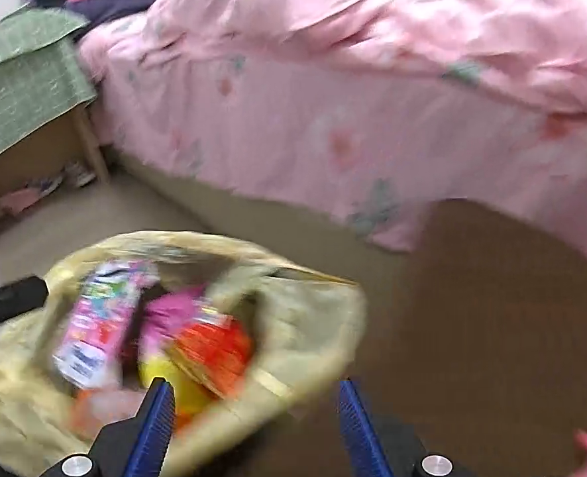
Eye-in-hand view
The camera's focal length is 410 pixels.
Between the point at (258,435) and the bag at (309,323), the one lying at greater depth is the bag at (309,323).
Looking through the camera, the point at (116,218) is about 138 centimetres away.
From the camera's viewpoint, the farther of the brown table at (519,317) and the point at (27,294) is the brown table at (519,317).
The camera is separated from the point at (73,125) by 160 centimetres.
The real-world distance between the bag at (309,323) and the brown table at (519,317) is approximately 14 centimetres.
From the viewpoint of this photo, the point at (542,50) is 32 centimetres away.
